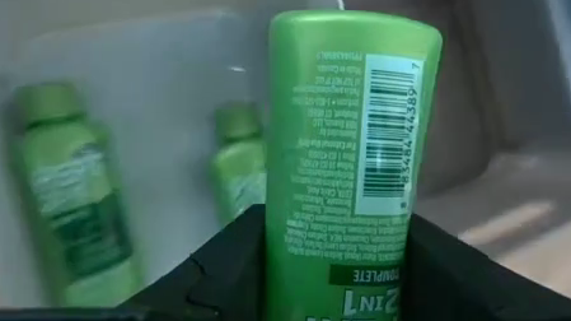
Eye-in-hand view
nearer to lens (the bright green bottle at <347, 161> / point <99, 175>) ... the bright green bottle at <347, 161>
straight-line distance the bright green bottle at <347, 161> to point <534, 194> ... 19cm
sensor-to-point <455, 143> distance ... 26cm
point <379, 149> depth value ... 8cm
